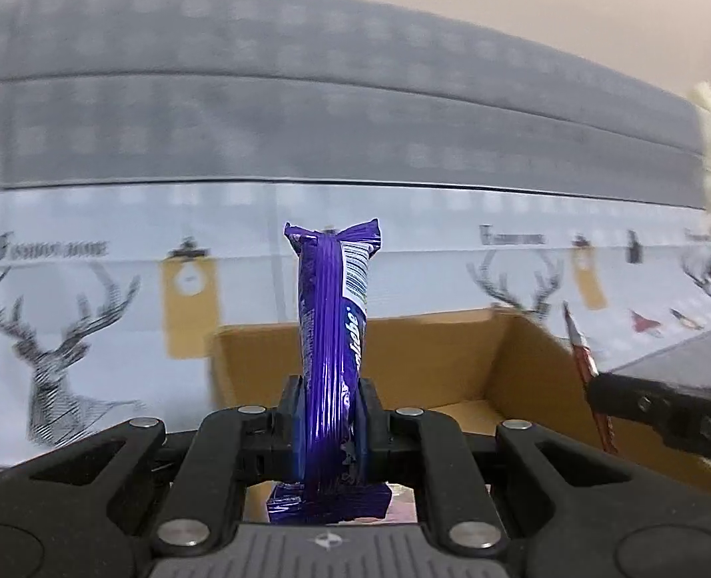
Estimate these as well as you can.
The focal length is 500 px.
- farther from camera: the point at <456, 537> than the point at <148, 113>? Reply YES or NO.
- NO
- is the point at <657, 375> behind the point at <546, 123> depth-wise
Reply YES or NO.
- NO
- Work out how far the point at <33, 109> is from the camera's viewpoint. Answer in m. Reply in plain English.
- The point at <33, 109> sits 0.447 metres from the camera.
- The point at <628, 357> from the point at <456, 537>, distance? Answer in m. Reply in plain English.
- The point at <628, 357> and the point at <456, 537> sit about 0.736 metres from each other.
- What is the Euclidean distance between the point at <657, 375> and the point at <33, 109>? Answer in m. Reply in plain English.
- In the real scene, the point at <657, 375> and the point at <33, 109> are separated by 0.895 metres, point to point.
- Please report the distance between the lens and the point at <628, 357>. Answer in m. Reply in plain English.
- The estimated depth of the point at <628, 357> from the camera is 0.672 metres.
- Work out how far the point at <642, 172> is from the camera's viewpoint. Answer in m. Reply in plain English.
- The depth of the point at <642, 172> is 0.864 metres.
